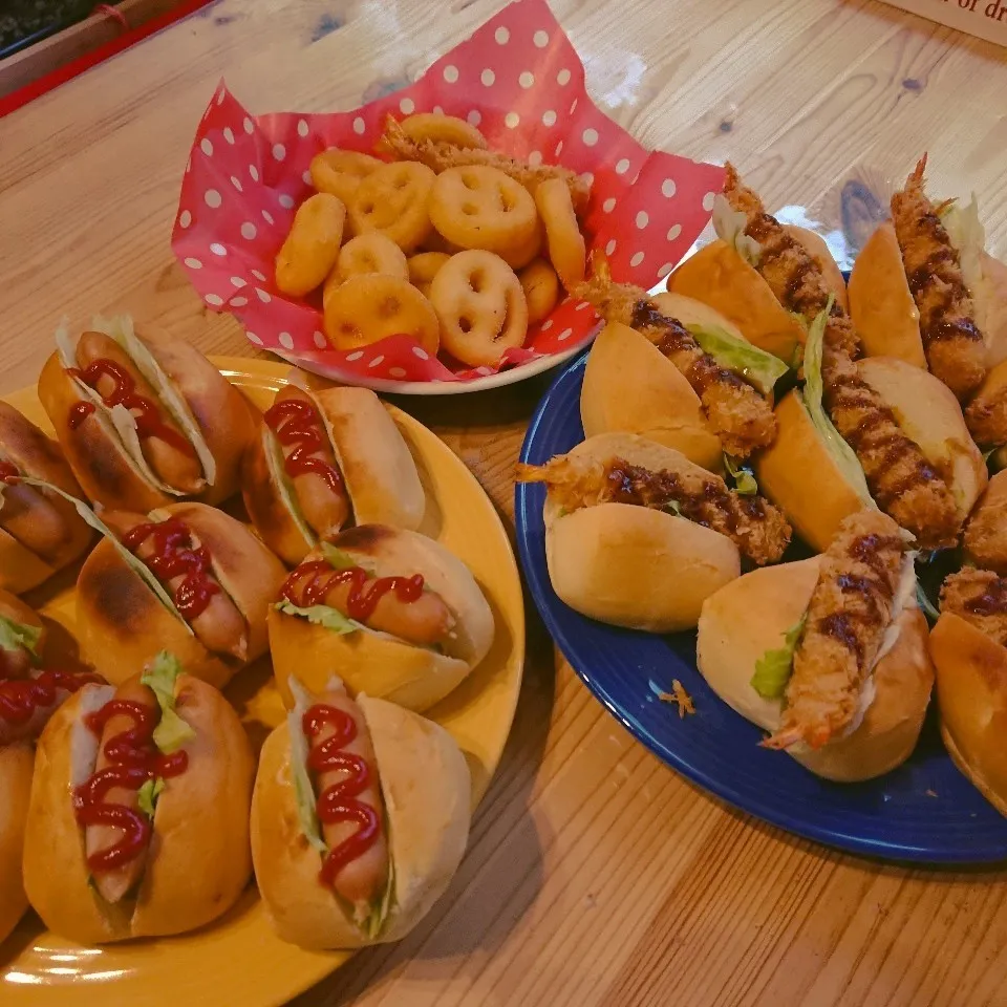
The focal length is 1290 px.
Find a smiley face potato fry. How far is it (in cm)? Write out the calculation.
Pixel: (479, 307)
Endpoints: (468, 252), (491, 366)
Size in pixels = sqrt((491 - 468)^2 + (366 - 252)^2) = 116 px
Actual size: about 5.1 cm
Distance = focal length * actual size / size in pixels = 1290 * 5.1 / 116 = 56.7 cm
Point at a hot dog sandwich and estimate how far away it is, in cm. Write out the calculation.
Pixel: (140, 809)
Endpoints: (100, 943), (177, 662)
Size in pixels = sqrt((177 - 100)^2 + (943 - 662)^2) = 291 px
Actual size: about 9.1 cm
Distance = focal length * actual size / size in pixels = 1290 * 9.1 / 291 = 40.3 cm
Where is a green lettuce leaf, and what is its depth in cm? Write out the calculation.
Pixel: (819, 410)
Endpoints: (811, 324), (868, 505)
Size in pixels = sqrt((868 - 811)^2 + (505 - 324)^2) = 190 px
Actual size: about 7.0 cm
Distance = focal length * actual size / size in pixels = 1290 * 7.0 / 190 = 47.5 cm
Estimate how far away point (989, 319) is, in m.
0.507
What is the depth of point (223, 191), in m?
0.584
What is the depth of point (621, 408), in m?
0.480
